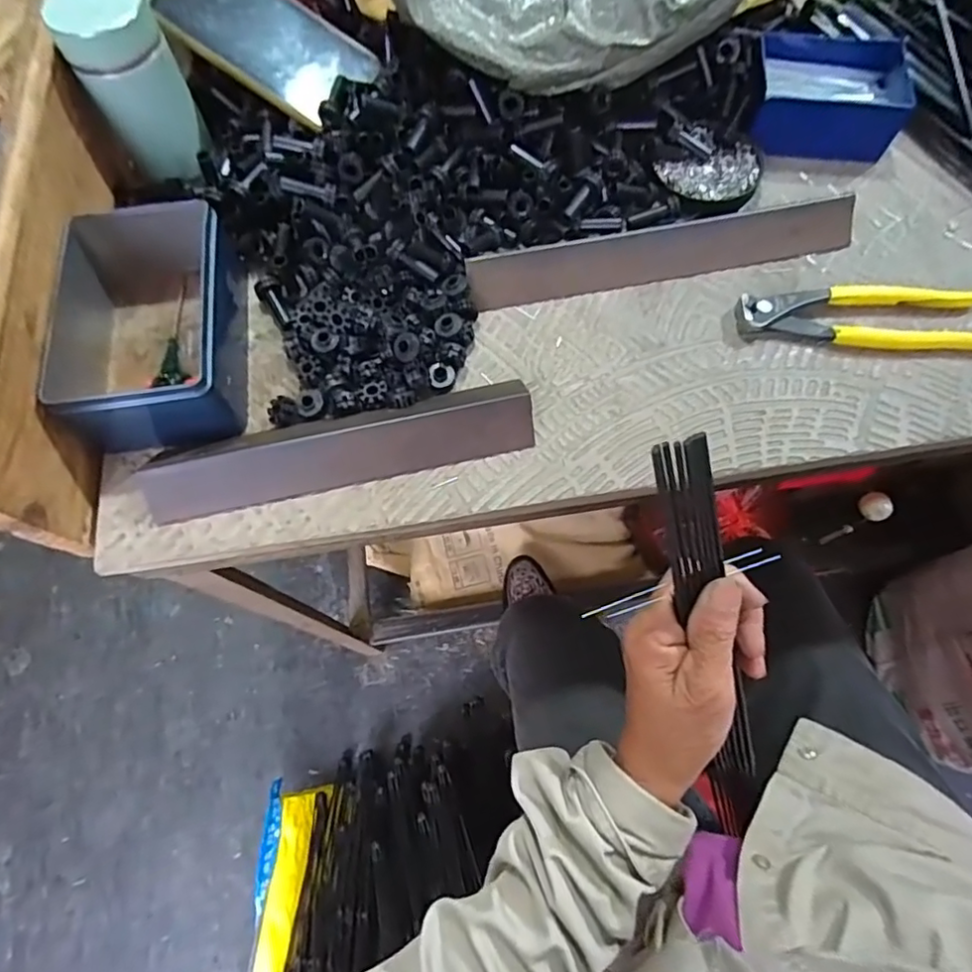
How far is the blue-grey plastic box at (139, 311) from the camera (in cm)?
38.2
